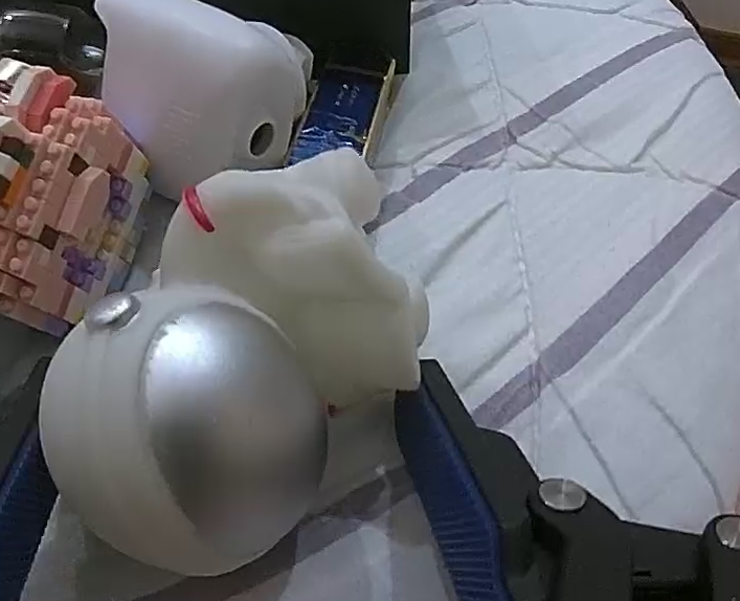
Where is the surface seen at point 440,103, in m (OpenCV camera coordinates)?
(0.023, -0.059, 0.191)

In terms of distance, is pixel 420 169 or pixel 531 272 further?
pixel 420 169

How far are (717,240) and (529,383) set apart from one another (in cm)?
7.4

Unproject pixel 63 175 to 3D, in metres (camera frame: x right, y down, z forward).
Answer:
(-0.058, -0.023, 0.112)

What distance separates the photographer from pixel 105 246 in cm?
13.2

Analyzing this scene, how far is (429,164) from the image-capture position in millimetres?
173

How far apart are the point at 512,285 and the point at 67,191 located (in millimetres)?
99

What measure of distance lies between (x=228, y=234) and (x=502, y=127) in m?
0.11

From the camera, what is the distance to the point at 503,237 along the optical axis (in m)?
0.16

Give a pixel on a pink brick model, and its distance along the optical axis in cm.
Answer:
(48, 206), 11.0 cm

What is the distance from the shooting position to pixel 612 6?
233mm

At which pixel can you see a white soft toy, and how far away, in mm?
(331, 248), 99 mm

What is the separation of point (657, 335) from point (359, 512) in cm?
7.8

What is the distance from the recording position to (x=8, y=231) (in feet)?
0.35

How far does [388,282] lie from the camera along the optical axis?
0.338 feet

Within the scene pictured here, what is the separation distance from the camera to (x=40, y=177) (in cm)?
10.9

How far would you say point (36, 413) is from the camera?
0.09 metres

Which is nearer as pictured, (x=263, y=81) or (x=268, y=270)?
(x=268, y=270)

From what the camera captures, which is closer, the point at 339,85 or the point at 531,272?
the point at 531,272
